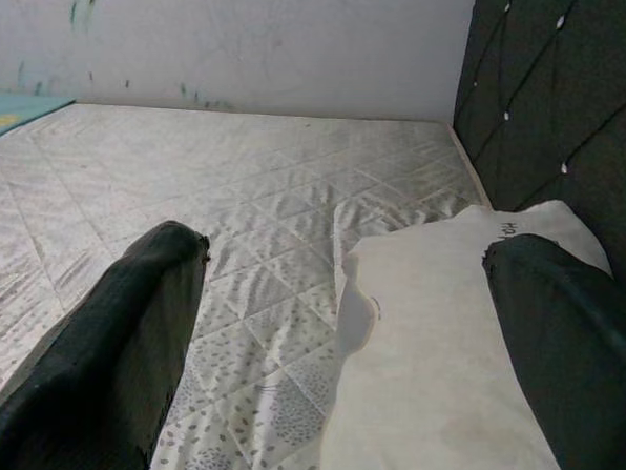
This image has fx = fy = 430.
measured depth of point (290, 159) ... 1.04 meters
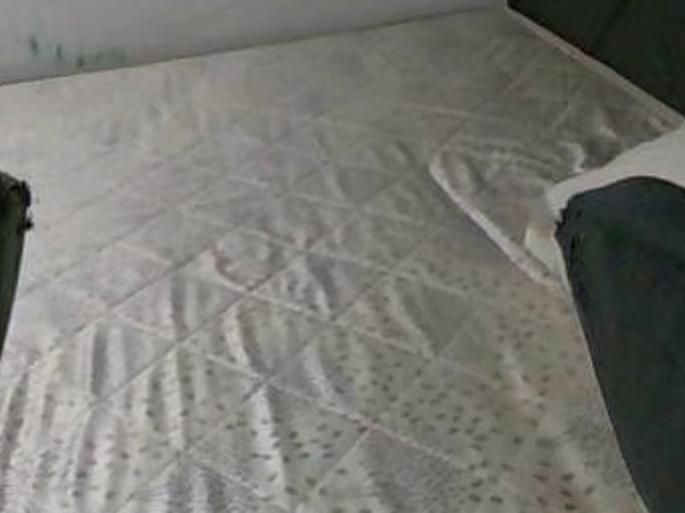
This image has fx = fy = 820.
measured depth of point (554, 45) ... 1.27 meters
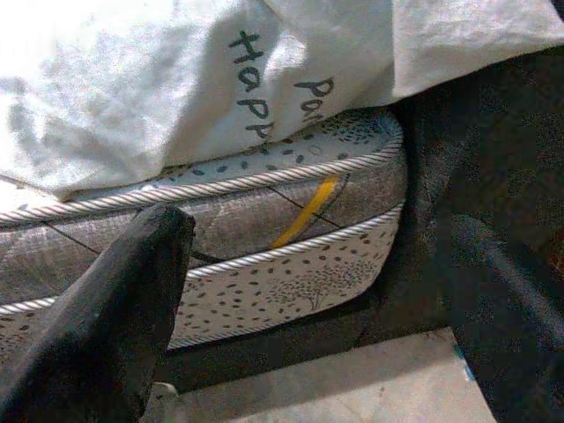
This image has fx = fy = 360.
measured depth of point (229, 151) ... 0.26 meters
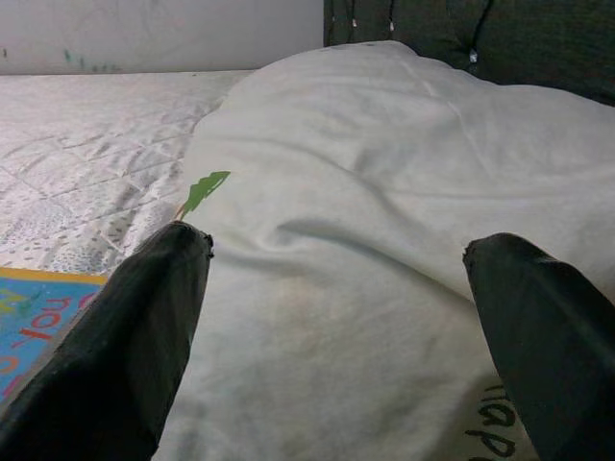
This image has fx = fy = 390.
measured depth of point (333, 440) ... 0.17 meters
